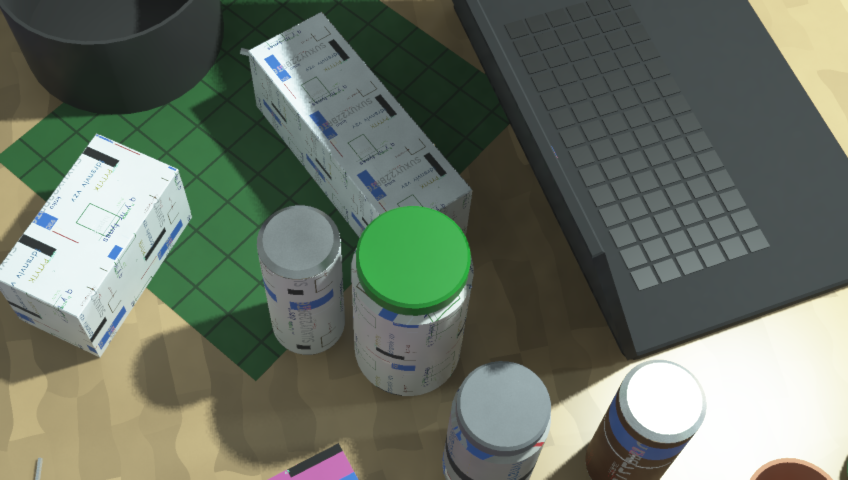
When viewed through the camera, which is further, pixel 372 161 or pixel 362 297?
pixel 372 161

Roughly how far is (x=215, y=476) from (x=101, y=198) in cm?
21.0

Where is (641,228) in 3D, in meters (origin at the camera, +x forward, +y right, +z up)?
(0.880, 0.167, 0.009)

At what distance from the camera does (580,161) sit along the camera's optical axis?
90.7cm

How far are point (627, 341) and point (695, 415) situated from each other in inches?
4.65

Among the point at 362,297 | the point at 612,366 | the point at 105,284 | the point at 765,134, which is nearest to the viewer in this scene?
the point at 362,297

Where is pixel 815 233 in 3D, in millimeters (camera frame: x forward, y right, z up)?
(885, 302, 5)

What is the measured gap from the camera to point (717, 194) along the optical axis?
898 millimetres

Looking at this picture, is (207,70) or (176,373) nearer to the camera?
(176,373)

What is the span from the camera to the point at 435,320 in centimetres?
70.8

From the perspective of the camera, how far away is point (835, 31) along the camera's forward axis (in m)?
0.994

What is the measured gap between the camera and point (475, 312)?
0.856 metres

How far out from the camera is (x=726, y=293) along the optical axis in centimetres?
85.8

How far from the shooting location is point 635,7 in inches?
38.68

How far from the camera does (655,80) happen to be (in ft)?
3.108

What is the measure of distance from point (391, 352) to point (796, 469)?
0.271 metres

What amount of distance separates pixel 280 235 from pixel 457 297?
0.392 ft
